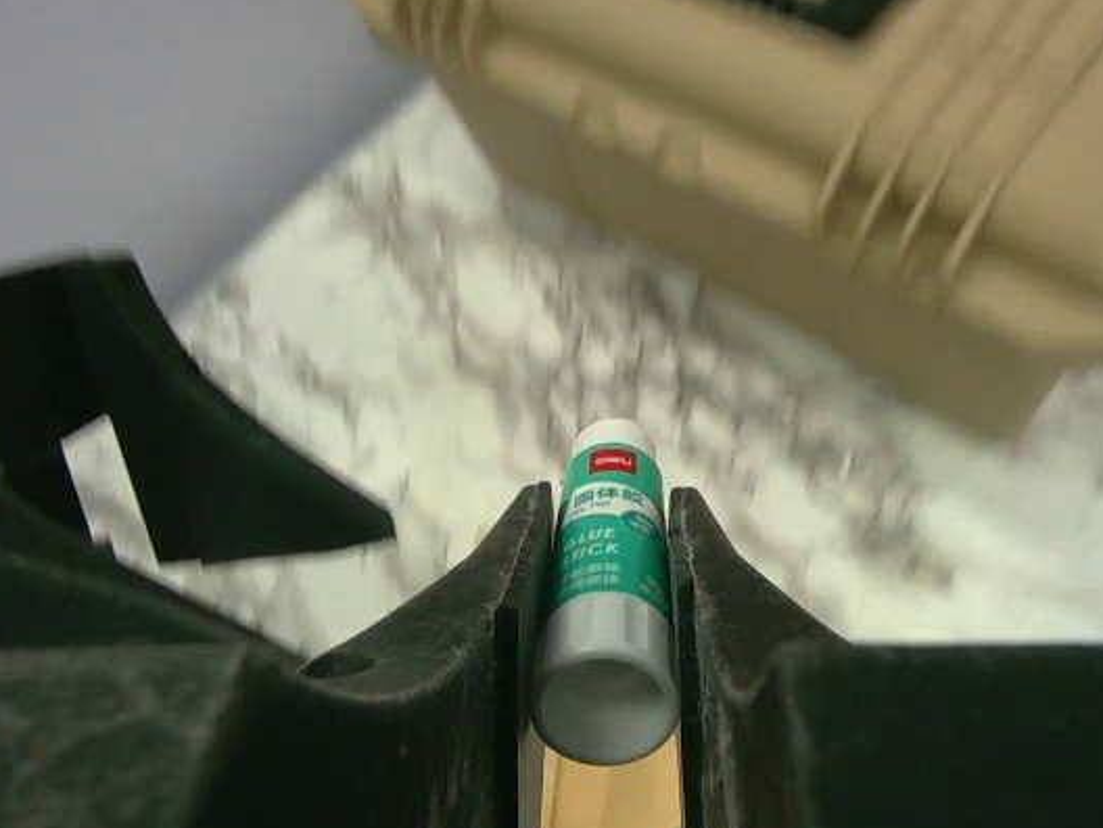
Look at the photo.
**I'd like to know the width of the glue stick at (608, 699).**
0.7 in

